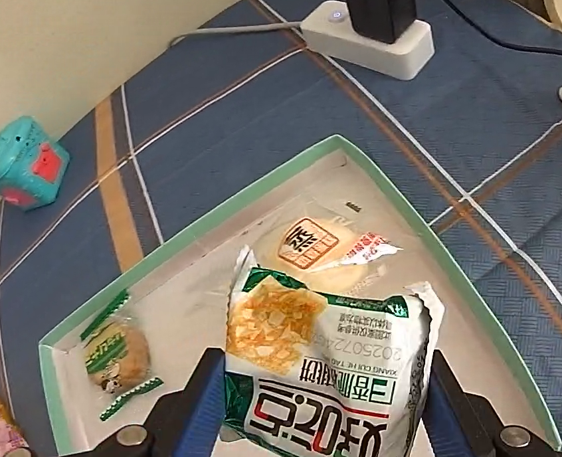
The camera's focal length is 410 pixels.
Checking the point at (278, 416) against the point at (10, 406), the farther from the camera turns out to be the point at (10, 406).
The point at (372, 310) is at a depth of 10.0 centimeters.
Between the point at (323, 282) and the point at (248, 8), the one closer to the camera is the point at (323, 282).
